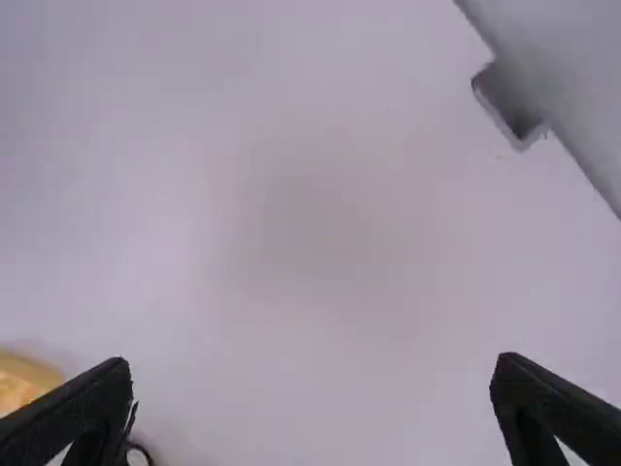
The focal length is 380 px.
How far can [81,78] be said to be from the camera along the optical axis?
22.9 cm

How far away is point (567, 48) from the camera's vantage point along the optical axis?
9.79 inches

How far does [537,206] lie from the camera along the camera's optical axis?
283 mm

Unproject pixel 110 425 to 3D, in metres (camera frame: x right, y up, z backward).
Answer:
(-0.046, -0.043, -0.085)

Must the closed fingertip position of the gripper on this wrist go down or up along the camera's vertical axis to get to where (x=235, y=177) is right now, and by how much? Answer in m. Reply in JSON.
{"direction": "up", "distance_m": 0.074}

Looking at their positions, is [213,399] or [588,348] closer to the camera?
[213,399]

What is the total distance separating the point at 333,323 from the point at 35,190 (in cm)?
20.7

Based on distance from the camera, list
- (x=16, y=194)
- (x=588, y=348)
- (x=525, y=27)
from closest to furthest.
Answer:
1. (x=16, y=194)
2. (x=525, y=27)
3. (x=588, y=348)

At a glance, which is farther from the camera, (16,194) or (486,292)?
(486,292)

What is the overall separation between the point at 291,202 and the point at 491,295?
0.539 ft

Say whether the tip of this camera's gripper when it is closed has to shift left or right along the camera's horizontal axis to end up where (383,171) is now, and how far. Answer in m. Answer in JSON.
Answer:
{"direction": "right", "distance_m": 0.049}

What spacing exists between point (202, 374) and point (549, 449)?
219 millimetres

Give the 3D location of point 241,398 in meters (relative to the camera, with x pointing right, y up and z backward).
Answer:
(-0.048, -0.110, -0.259)

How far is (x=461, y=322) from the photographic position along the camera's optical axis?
11.03 inches

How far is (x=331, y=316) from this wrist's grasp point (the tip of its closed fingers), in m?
0.171

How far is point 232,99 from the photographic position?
0.244 metres

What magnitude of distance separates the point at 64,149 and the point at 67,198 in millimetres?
30

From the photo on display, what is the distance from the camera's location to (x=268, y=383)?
0.857 feet

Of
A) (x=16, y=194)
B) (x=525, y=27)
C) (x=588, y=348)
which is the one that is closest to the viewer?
(x=16, y=194)

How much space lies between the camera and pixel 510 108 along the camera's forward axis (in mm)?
276

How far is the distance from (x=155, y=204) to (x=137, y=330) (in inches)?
3.25

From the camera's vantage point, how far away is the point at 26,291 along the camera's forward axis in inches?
9.19

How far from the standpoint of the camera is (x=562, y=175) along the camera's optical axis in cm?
28.5

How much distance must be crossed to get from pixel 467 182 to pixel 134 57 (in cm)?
23.6

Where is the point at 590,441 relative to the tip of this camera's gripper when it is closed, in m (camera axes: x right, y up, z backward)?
(0.046, 0.001, 0.032)

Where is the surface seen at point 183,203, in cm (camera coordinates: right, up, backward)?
(-8.2, 2.2, -24.4)

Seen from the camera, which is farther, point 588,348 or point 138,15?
point 588,348
